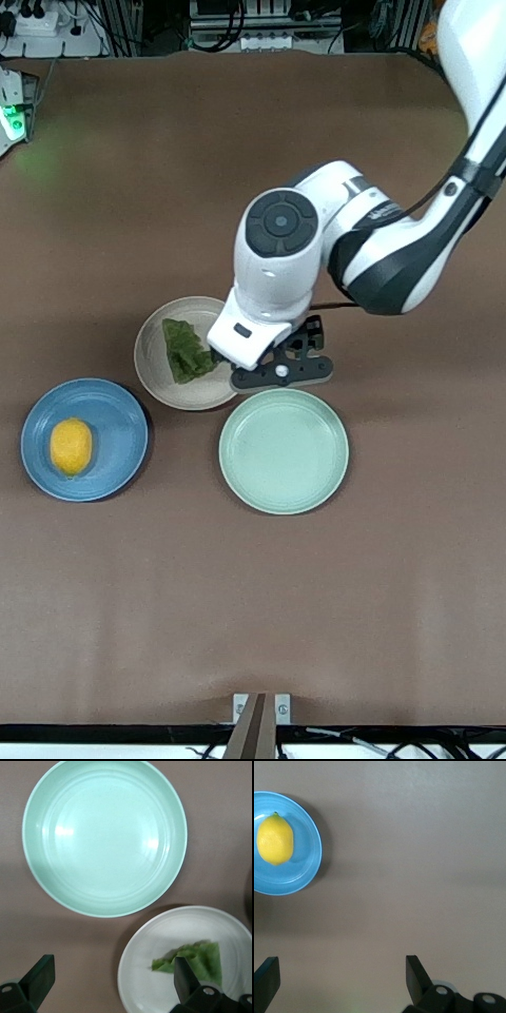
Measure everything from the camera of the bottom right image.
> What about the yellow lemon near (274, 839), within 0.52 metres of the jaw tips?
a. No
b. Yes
b
